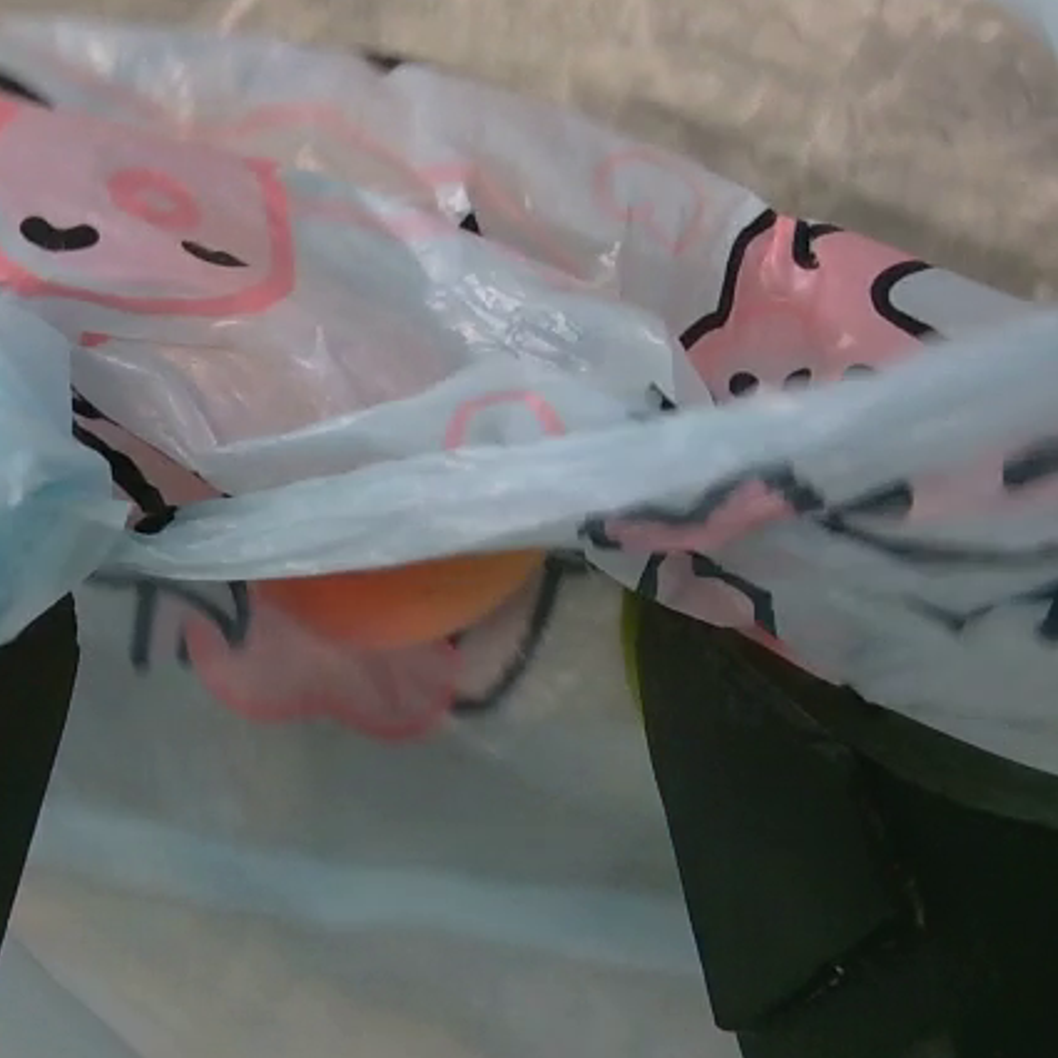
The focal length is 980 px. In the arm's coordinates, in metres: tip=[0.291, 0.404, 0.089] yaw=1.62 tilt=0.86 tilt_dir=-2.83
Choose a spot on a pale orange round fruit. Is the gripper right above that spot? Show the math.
Pale orange round fruit: pixel (424, 601)
Where the gripper would land: (415, 582)
Gap right in the picture ≈ 0.001 m
Gap up in the picture ≈ -0.004 m
Picture right, in the arm's axes = (cos(yaw), sin(yaw)) = (cos(1.62), sin(1.62)) = (-0.049, 0.999)
Picture up, in the arm's axes = (-sin(yaw), cos(yaw)) = (-0.999, -0.049)
Move = gap right × picture right + gap up × picture up = 0.001 × (-0.049, 0.999) + (-0.004) × (-0.999, -0.049) = (0.004, 0.001) m
New position = tip + move = (0.291, 0.404) + (0.004, 0.001) = (0.295, 0.405) m
Distance to move = √(0.004² + 0.001²) = 0.004 m
Lined up (within 0.02 m)? 0.004 < 0.02, so yes
